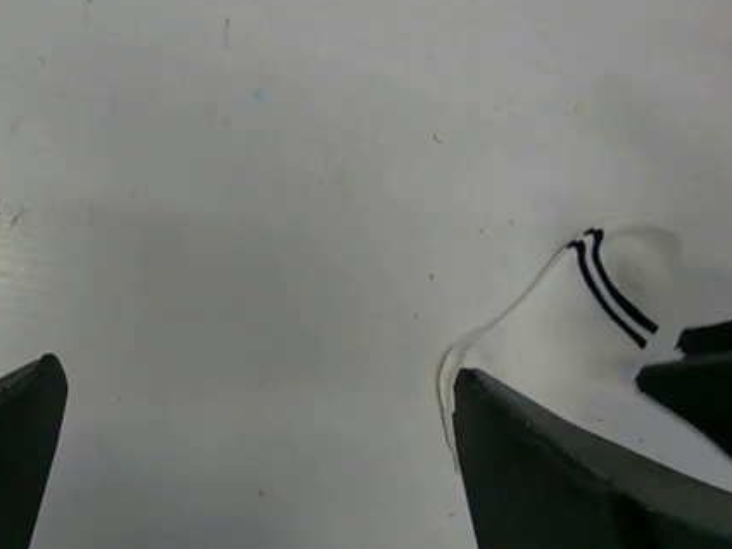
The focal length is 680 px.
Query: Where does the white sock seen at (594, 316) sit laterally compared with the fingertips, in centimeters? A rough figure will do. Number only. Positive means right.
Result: 19
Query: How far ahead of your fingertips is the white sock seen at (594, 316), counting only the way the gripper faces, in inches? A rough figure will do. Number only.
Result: 7
